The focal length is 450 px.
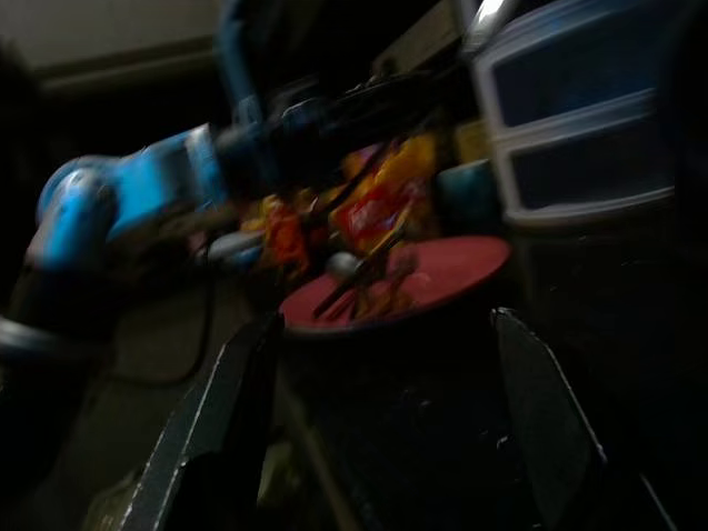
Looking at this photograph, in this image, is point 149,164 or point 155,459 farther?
point 149,164

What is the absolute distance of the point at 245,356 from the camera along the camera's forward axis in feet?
0.27

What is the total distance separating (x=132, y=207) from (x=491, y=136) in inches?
17.82

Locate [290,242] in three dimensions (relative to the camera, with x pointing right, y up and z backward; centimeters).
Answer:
(-9.4, 3.5, -66.1)

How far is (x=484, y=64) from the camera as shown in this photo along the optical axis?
52.9 cm

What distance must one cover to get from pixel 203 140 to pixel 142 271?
0.302 feet

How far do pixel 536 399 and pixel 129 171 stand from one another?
0.25 metres

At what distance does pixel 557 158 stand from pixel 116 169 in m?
0.46

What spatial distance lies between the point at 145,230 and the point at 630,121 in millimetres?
470

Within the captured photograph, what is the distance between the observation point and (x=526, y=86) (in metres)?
0.51

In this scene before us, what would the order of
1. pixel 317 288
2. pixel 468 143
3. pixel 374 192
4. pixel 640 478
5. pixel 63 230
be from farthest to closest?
1. pixel 468 143
2. pixel 374 192
3. pixel 317 288
4. pixel 63 230
5. pixel 640 478

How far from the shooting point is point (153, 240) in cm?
26.5

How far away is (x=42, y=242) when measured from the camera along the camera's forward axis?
0.804 ft

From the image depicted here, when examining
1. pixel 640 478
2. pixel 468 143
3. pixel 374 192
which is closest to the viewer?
pixel 640 478

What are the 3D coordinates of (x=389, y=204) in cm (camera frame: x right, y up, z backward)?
(4.8, 8.4, -61.1)

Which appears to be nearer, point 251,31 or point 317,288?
point 251,31

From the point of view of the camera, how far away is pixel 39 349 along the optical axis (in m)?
0.24

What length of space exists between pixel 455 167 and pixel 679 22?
522 mm

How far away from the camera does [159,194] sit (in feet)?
0.82

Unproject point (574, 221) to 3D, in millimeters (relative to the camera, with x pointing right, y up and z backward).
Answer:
(252, 51, -509)

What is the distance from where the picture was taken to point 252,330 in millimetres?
90

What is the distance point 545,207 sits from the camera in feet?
1.79
